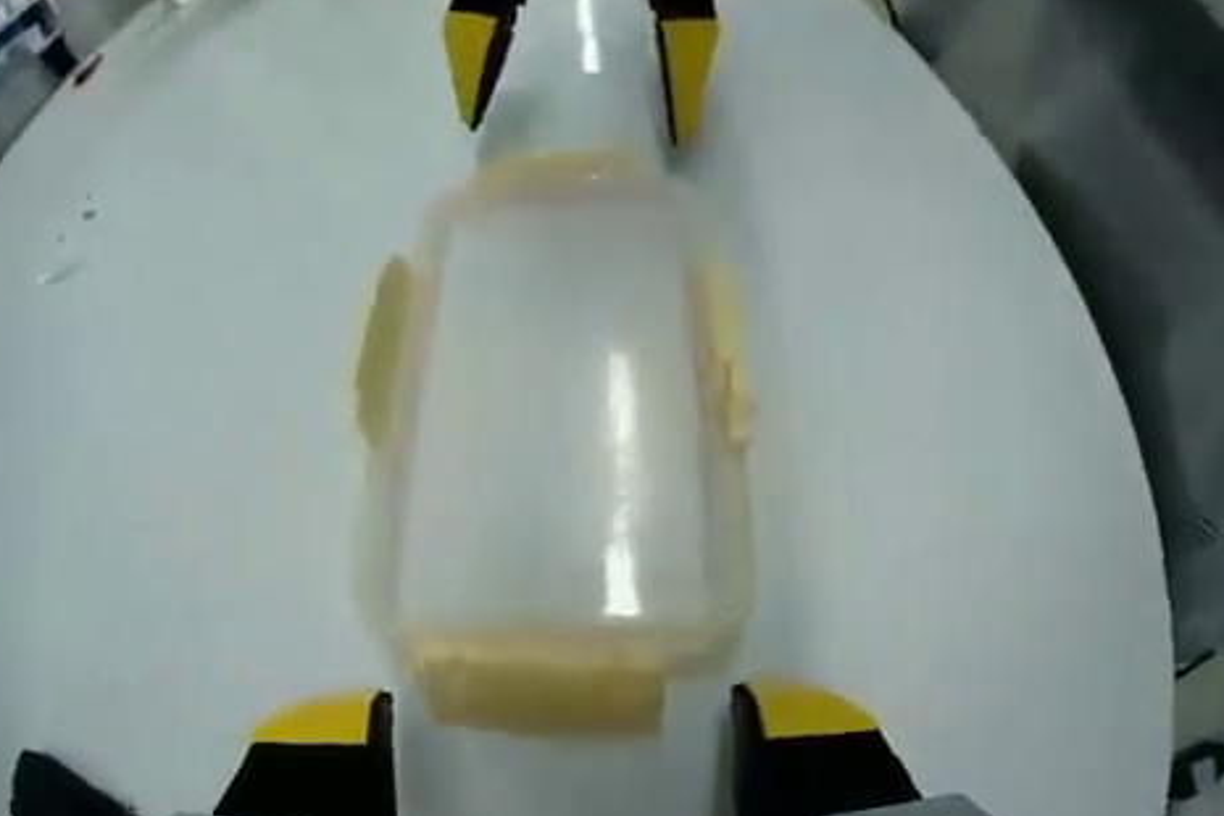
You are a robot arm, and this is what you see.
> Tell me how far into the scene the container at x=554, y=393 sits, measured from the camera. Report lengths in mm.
Around 174 millimetres.
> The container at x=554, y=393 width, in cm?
Roughly 12 centimetres.
